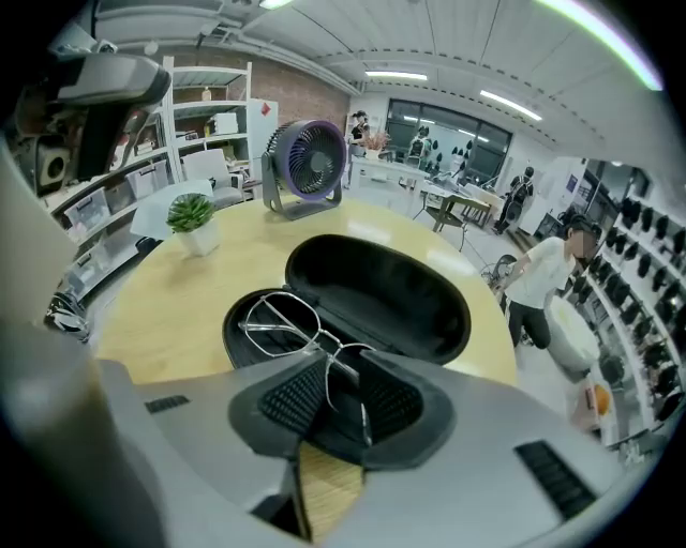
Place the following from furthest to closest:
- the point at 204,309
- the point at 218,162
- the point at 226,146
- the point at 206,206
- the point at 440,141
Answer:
the point at 440,141 > the point at 226,146 > the point at 218,162 > the point at 206,206 > the point at 204,309

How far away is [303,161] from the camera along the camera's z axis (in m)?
0.248

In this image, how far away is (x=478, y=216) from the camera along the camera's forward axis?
9.251ft

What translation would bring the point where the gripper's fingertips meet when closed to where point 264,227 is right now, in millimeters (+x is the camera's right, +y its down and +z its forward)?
(-135, -132, 166)

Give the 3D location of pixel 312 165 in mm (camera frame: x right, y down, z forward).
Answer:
(-54, -191, 260)

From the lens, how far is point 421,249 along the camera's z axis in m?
0.261

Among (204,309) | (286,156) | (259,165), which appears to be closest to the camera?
(204,309)

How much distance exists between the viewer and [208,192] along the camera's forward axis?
902 mm

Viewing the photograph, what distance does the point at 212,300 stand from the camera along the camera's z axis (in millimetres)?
147

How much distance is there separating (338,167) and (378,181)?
4.539 feet

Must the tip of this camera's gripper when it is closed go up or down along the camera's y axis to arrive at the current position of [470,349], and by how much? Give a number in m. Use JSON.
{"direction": "down", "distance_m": 0.027}

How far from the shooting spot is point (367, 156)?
1114mm

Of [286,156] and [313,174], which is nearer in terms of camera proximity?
[286,156]

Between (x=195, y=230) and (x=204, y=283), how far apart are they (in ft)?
0.241

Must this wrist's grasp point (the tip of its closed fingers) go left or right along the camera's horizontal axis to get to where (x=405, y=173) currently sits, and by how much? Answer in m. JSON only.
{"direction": "right", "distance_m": 0.469}

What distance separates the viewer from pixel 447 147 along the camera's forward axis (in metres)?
3.225

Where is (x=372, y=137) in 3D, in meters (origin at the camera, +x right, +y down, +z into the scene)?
(0.228, -1.005, 1.002)

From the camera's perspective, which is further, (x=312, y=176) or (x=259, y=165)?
(x=259, y=165)

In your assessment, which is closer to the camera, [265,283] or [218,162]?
[265,283]

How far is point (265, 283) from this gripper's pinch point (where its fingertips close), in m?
0.113

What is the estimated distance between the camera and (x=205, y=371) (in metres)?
0.095

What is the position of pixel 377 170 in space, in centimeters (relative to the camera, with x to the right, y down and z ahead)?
(25.7, -72.4, 104.4)

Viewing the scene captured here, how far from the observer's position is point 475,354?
0.124 m

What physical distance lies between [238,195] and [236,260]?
1.703 meters

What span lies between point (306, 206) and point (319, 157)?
112 millimetres

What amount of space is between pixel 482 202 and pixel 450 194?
57.0cm

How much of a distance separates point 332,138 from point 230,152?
2.429 metres
